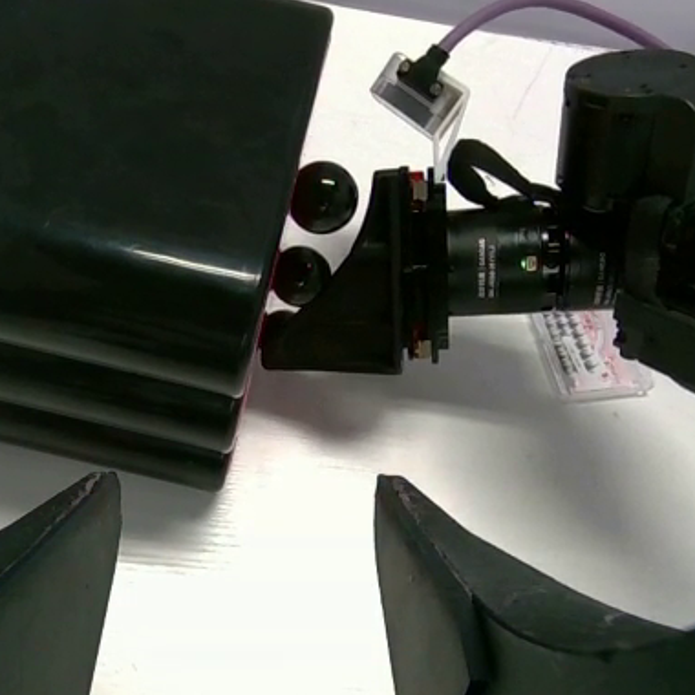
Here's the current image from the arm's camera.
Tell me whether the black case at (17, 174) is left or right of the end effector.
left
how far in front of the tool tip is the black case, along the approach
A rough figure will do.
about 143 mm
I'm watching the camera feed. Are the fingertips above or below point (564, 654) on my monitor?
above
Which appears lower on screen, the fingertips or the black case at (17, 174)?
the fingertips
